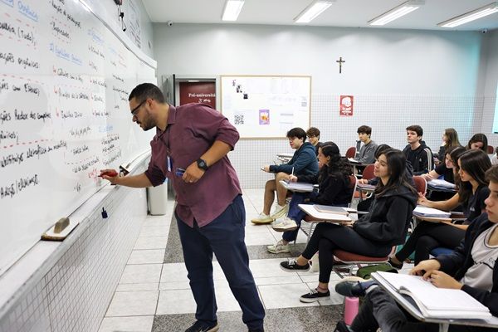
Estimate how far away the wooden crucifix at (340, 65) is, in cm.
666.0
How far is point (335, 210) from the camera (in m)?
2.584
